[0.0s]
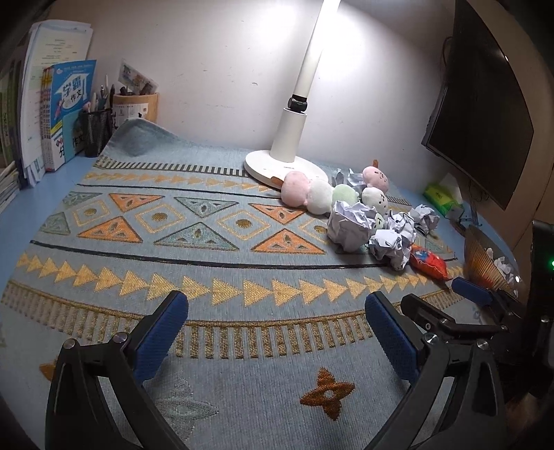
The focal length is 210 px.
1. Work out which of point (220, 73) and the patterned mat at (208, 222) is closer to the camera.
the patterned mat at (208, 222)
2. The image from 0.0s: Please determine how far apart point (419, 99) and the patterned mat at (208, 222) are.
60.0cm
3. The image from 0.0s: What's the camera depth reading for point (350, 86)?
37.0cm
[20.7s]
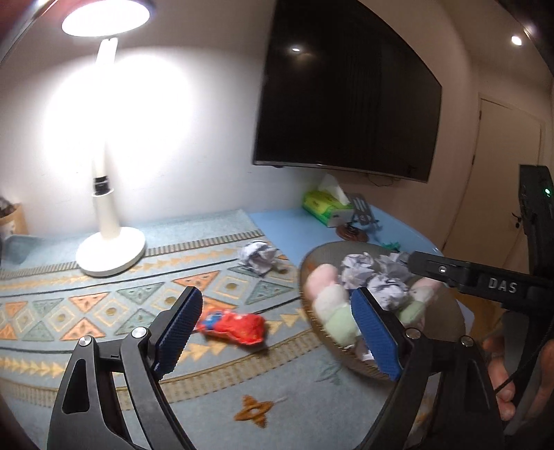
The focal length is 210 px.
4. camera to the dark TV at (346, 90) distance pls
41.6cm
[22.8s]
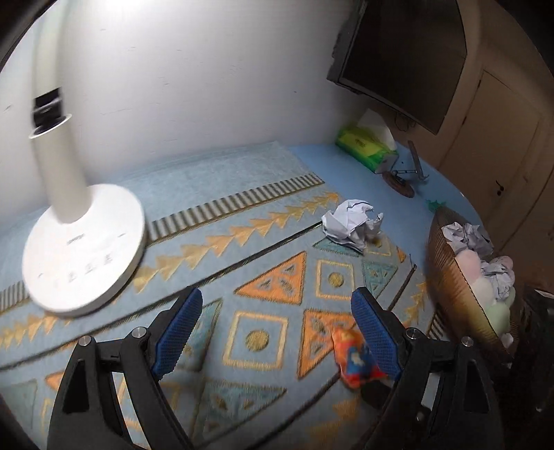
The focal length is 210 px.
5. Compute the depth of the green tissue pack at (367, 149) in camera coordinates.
42.4cm
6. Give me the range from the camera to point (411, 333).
6.7cm
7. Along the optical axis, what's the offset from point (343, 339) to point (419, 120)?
34.0cm
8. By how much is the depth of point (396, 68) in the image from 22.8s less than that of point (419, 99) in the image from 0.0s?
14.2cm
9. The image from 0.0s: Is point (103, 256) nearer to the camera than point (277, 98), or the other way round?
point (103, 256)
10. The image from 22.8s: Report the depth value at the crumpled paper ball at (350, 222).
21.2cm
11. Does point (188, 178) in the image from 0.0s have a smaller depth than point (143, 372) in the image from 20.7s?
no
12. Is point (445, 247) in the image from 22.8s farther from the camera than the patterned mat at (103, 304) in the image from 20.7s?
no
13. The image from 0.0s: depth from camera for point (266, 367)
12.6cm
